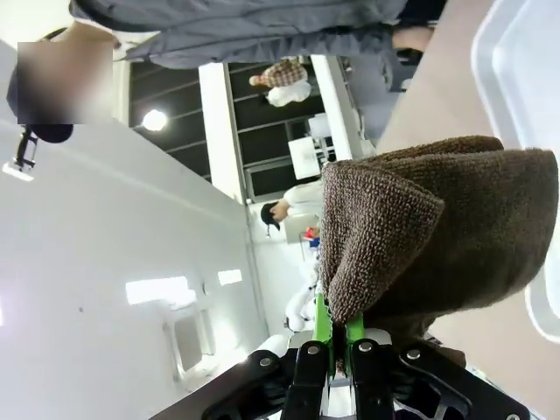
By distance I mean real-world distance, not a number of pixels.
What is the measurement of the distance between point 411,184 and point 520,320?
1.300 feet

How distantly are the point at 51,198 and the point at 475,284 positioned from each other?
6.938 ft

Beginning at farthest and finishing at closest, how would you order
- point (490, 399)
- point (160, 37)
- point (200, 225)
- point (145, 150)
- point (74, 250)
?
point (200, 225), point (145, 150), point (74, 250), point (160, 37), point (490, 399)

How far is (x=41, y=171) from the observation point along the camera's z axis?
156.2cm

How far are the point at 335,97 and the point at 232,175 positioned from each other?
3917mm

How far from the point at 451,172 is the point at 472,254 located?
3.7cm

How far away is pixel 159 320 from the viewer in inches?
101.69

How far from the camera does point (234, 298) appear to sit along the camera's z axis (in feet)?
14.867

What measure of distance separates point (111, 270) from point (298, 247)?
393.2 cm

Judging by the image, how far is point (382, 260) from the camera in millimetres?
105

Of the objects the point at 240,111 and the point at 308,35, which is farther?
the point at 240,111

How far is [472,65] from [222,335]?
4012mm

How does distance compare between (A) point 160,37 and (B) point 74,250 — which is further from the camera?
(B) point 74,250

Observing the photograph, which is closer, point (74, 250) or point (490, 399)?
point (490, 399)

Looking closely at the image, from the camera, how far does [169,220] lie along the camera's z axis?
3.223 m

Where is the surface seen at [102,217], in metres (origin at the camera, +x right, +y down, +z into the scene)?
(-1.279, -0.017, 2.137)

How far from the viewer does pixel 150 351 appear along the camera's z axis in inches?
91.79

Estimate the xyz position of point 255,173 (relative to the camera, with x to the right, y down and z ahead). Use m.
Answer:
(-0.372, -0.882, 6.059)

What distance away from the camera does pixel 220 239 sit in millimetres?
4623

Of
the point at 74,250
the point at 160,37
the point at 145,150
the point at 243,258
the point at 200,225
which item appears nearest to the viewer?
the point at 160,37

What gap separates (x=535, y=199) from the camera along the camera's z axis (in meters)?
0.101

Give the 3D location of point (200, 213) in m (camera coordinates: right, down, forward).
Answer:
(-0.982, -0.089, 4.130)

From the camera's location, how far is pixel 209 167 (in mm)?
5687
